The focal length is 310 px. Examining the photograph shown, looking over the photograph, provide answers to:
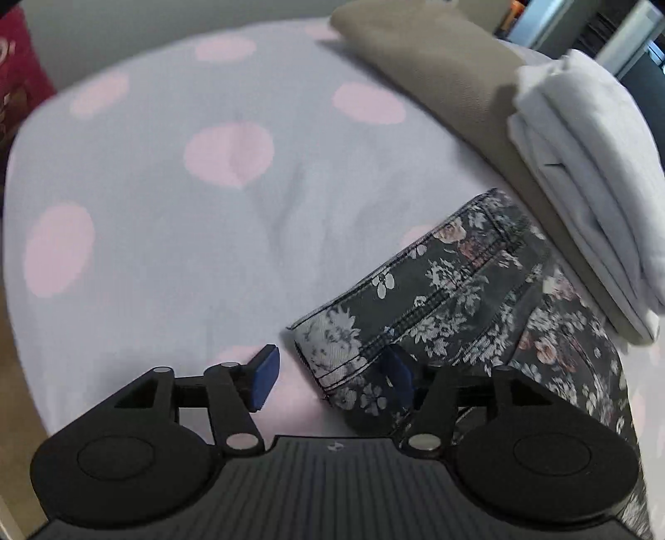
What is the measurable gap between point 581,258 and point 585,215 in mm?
43

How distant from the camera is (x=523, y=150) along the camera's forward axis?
0.229 metres

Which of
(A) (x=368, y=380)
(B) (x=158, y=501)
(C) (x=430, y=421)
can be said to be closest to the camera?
(B) (x=158, y=501)

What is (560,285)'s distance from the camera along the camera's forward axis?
199 millimetres

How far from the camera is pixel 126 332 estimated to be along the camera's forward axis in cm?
15.4

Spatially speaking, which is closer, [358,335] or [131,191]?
[358,335]

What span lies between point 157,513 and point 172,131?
10.69 inches

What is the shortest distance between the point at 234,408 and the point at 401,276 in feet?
0.393

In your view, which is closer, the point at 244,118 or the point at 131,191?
the point at 131,191

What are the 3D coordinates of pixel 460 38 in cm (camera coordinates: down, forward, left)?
(-25.8, 23.5, -13.3)

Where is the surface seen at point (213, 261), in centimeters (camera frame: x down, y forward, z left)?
(-1.2, 18.5, 7.7)

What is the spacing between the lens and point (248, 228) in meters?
0.199

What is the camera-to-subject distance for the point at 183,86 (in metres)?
0.244

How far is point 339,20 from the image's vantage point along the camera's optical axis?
27.4 cm

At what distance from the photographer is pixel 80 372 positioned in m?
0.136

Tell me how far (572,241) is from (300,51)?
0.366m

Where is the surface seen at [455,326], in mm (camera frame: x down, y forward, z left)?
(26, 164, -67)

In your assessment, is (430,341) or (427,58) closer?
(430,341)

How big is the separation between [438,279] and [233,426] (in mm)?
140

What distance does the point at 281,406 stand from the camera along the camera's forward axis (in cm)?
14.9

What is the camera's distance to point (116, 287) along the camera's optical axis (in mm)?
162

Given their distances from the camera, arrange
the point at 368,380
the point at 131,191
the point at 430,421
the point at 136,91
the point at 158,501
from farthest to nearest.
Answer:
the point at 136,91 → the point at 131,191 → the point at 368,380 → the point at 430,421 → the point at 158,501

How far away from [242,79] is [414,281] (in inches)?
10.46
